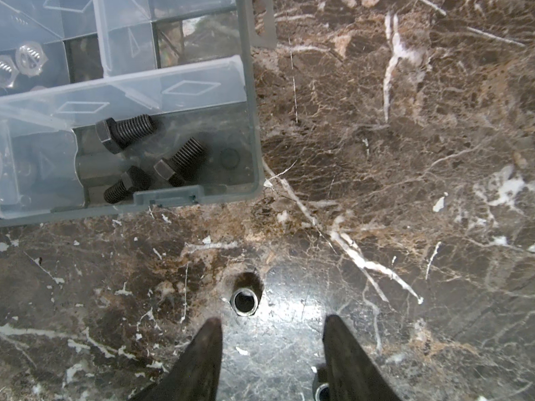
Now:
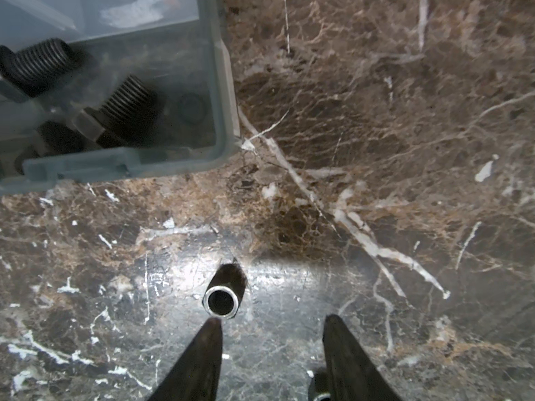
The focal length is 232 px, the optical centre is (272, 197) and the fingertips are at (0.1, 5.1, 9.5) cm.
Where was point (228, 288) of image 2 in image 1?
[251, 290]
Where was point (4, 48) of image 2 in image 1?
[112, 119]
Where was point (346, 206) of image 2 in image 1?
[339, 229]
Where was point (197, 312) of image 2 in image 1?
[223, 312]
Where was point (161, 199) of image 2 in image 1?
[202, 221]
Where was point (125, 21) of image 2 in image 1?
[190, 103]
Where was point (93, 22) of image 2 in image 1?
[169, 104]
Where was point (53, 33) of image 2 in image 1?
[144, 111]
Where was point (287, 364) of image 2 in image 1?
[295, 360]
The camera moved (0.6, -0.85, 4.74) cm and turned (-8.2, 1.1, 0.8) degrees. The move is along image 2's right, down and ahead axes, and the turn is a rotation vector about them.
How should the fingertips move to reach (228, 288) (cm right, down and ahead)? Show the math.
In image 1: (251, 290)
Lens distortion: small
Without the rotation = (251, 290) rotated by (8.2, -1.1, -0.8) degrees = (249, 254)
Parallax in y = 254 - 288 = -34 px
Pixels from centre = 254 - 197 = 57 px
Depth = (focal length * move down - pixels from centre * move ahead) / parallax = (232 * (-0.85) - 57 * 4.74) / (-34) = (-197.2 - 270.18) / (-34) = -467.38 / (-34) = 13.7 cm
Right of the camera: about -2.6 cm
Down from the camera: about 5.0 cm
From the fingertips = (right, down, depth) - fingertips = (-2.6, 5.0, 13.7) - (0.1, 5.1, 9.5) = (-2.7, -0.1, 4.2) cm
Between the fingers? no
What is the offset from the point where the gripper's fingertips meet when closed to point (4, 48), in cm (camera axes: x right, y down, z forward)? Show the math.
In image 1: (112, 119)
Lens distortion: small
Without the rotation = (112, 119) rotated by (8.2, -1.1, -0.8) degrees = (94, 81)
Parallax in x = 94 - 4 = 90 px
Pixels from centre = 94 - 272 = -178 px
Depth = (focal length * move right - pixels from centre * move ahead) / parallax = (232 * 0.6 - (-178) * 4.74) / 90 = (139.2 - (-843.72)) / 90 = 982.92 / 90 = 10.9 cm
Right of the camera: about -12.6 cm
Down from the camera: about -6.6 cm
From the fingertips = (right, down, depth) - fingertips = (-12.6, -6.6, 10.9) - (0.1, 5.1, 9.5) = (-12.7, -11.7, 1.4) cm
Between the fingers? no
